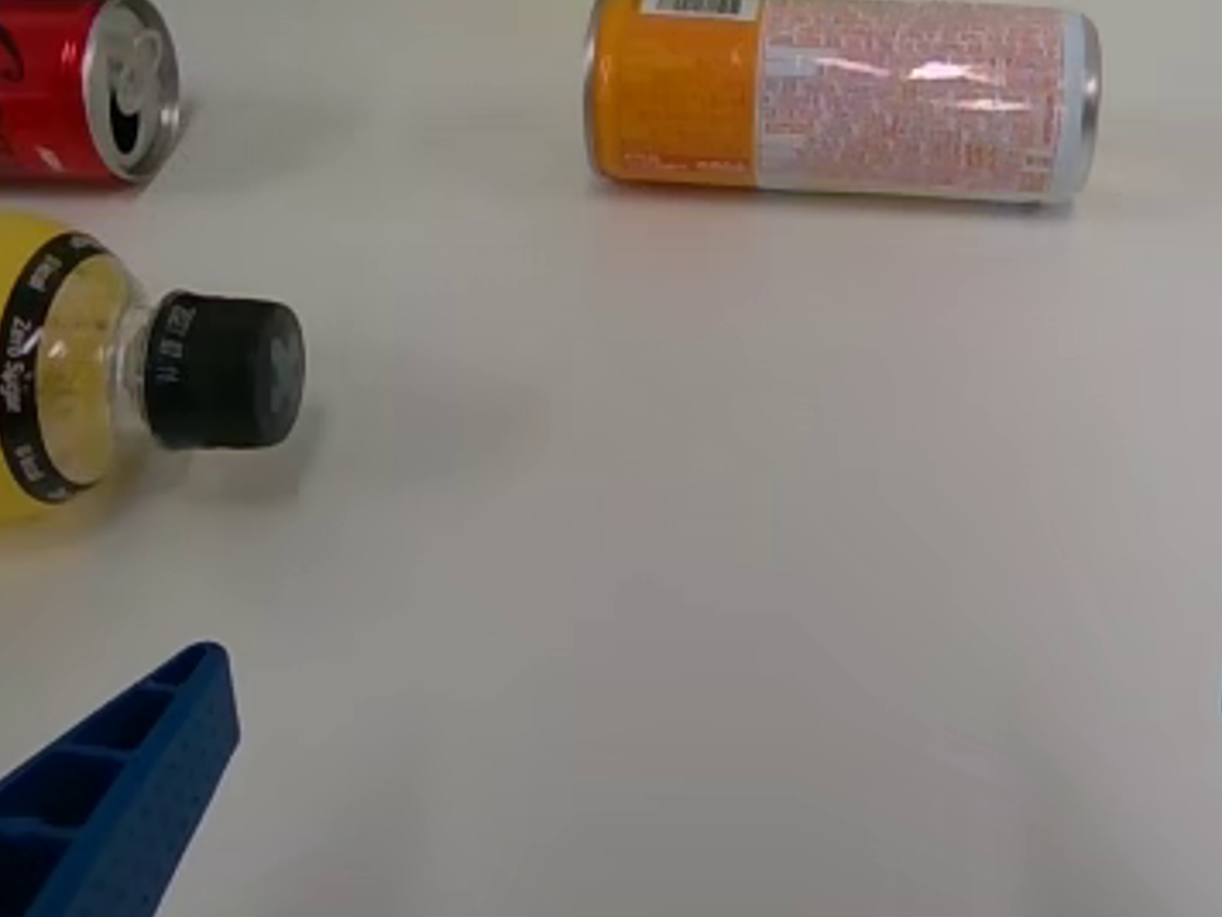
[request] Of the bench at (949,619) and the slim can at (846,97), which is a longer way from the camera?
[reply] the slim can
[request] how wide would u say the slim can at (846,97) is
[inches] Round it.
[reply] 2 in
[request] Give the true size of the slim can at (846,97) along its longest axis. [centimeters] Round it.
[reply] 13 cm
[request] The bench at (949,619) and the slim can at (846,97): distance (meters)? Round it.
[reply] 0.14 m
